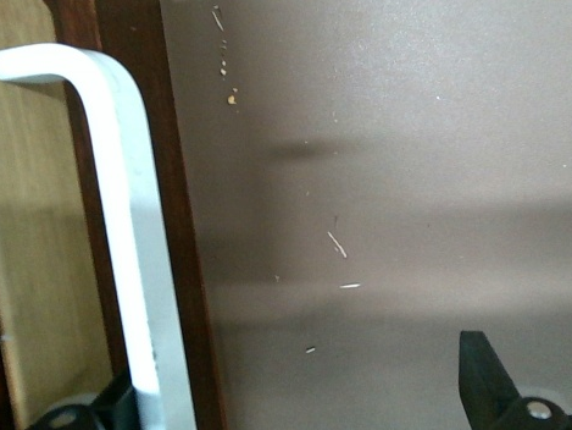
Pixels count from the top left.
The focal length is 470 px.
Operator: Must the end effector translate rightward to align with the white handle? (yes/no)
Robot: no
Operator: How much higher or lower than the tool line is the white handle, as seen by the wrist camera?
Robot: up: 0.085 metres
